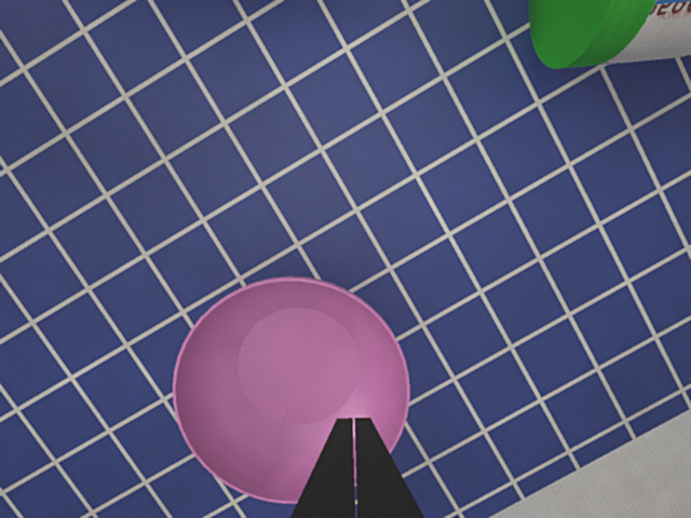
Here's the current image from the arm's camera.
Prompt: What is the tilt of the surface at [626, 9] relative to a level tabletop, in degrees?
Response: 46

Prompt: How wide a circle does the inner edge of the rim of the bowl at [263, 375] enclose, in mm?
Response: 94

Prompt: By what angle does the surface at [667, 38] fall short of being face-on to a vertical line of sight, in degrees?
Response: 68

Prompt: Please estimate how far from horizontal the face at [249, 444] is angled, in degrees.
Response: 49

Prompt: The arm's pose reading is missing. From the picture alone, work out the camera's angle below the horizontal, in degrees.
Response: 83

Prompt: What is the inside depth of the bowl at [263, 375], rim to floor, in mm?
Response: 29

